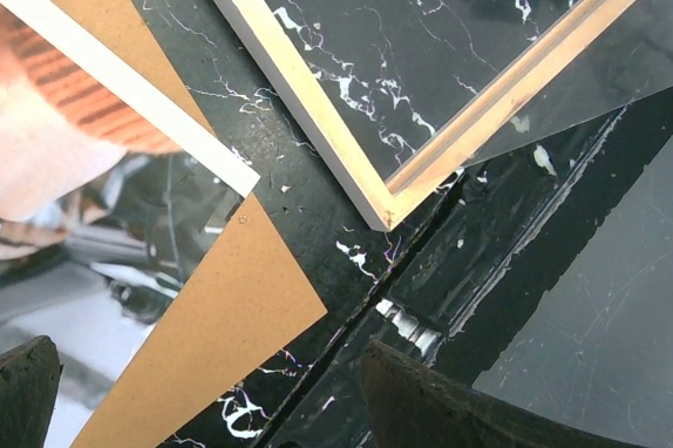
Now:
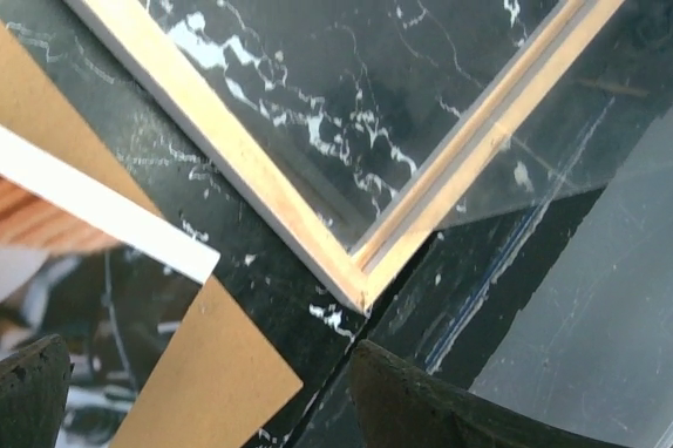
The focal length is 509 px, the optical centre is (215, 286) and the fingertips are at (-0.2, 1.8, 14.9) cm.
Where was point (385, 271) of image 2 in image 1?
[411, 196]
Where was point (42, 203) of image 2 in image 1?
[128, 109]
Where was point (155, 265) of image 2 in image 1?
[207, 174]
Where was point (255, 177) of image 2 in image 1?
[309, 99]
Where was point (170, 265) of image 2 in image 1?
[219, 177]
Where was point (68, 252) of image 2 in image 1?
[142, 151]
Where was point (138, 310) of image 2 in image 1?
[190, 210]
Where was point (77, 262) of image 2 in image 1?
[148, 160]
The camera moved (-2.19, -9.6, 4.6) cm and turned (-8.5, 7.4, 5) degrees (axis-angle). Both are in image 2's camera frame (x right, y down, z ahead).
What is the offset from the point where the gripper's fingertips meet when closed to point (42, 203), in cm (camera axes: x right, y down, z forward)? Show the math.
Match in image 1: (128, 109)
Lens distortion: small
Without the rotation = (128, 109) rotated by (8.5, -7.4, -5) degrees = (30, 23)
Disparity in y = 23 - 203 = -180 px
Pixels from centre = 23 - 286 = -263 px
Depth = (focal length * move down - pixels from centre * move ahead) / disparity = (509 * (-9.6) - (-263) * 4.6) / (-180) = (-4886.4 - (-1209.8)) / (-180) = -3676.6 / (-180) = 20.4 cm
Right of the camera = (x - centre x) * depth / focal length = (42 - 215) * 20.4 / 509 = -6.9 cm
Down from the camera = (y - centre y) * depth / focal length = (203 - 286) * 20.4 / 509 = -3.3 cm
From the fingertips = (right, down, depth) - fingertips = (-6.9, -3.3, 20.4) - (-0.2, 1.8, 14.9) = (-6.7, -5.1, 5.5) cm
Between the fingers? no
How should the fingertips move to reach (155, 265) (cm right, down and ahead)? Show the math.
Match in image 1: (207, 174)
Lens distortion: small
Without the rotation = (207, 174) rotated by (8.5, -7.4, -5) degrees = (125, 94)
Disparity in y = 94 - 265 = -171 px
Pixels from centre = 94 - 286 = -192 px
Depth = (focal length * move down - pixels from centre * move ahead) / disparity = (509 * (-9.6) - (-192) * 4.6) / (-171) = (-4886.4 - (-883.2)) / (-171) = -4003.2 / (-171) = 23.4 cm
Right of the camera = (x - centre x) * depth / focal length = (155 - 215) * 23.4 / 509 = -2.8 cm
Down from the camera = (y - centre y) * depth / focal length = (265 - 286) * 23.4 / 509 = -1.0 cm
From the fingertips = (right, down, depth) - fingertips = (-2.8, -1.0, 23.4) - (-0.2, 1.8, 14.9) = (-2.6, -2.8, 8.5) cm
Between the fingers? no
